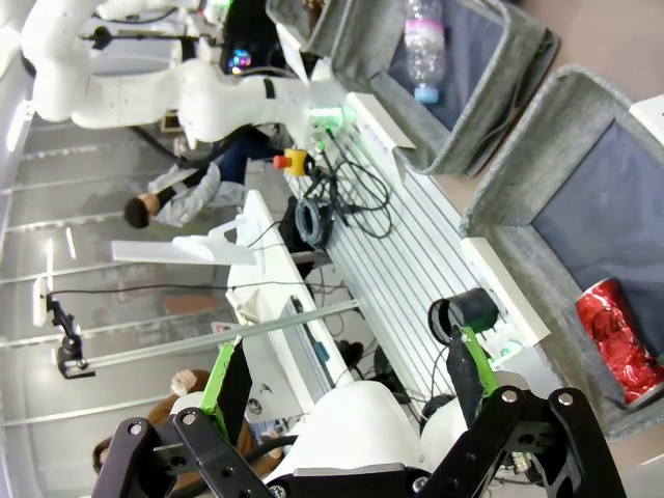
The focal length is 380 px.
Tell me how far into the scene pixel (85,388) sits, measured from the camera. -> 1922mm
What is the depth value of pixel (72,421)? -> 1755mm
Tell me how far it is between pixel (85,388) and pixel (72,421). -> 246mm
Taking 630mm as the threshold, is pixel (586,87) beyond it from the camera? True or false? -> False
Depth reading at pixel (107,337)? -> 2239mm
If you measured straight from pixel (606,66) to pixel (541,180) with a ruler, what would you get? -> 152mm
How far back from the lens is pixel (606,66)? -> 287mm
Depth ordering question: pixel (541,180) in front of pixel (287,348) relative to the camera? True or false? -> True
